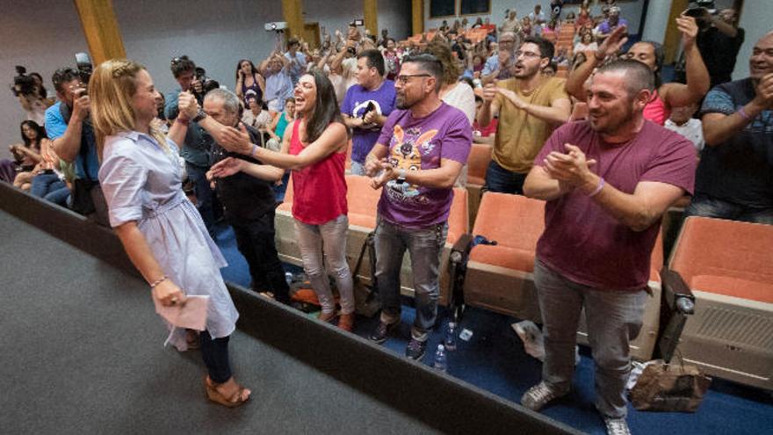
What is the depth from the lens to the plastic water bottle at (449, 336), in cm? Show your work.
Opposite edges: (450, 321), (449, 350)
Physical span across the line of sight ≈ 18.0 cm
Span in pixels = √((450 − 449)² + (350 − 321)²) = 29 px
Focal length ≈ 390 px
Distance from the camera = focal length × physical span / span in pixels = 390 × 18.0 / 29 = 242.1 cm
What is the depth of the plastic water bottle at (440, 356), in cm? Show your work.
Opposite edges: (444, 345), (438, 370)
Physical span across the line of sight ≈ 14.9 cm
Span in pixels = √((444 − 438)² + (370 − 345)²) = 26 px
Distance from the camera = focal length × physical span / span in pixels = 390 × 14.9 / 26 = 223.5 cm
